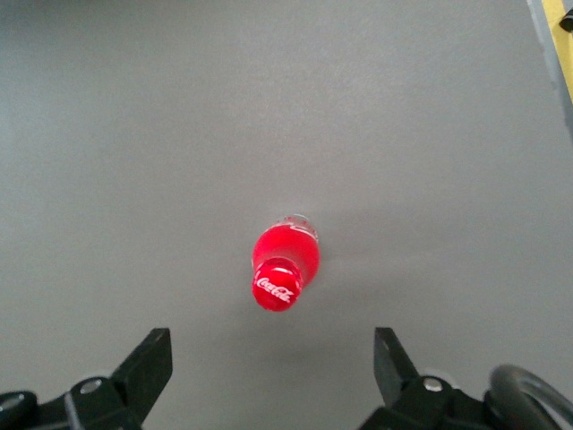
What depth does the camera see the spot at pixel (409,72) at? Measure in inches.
13.6 inches.
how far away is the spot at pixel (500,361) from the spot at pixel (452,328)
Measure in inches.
2.5 inches.
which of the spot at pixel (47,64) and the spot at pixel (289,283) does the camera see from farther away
The spot at pixel (47,64).
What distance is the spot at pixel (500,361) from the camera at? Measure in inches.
14.3 inches.
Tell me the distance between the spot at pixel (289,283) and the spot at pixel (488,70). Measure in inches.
12.3 inches.
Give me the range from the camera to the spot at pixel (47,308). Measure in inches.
15.1 inches.
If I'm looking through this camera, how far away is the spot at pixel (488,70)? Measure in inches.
13.5 inches.
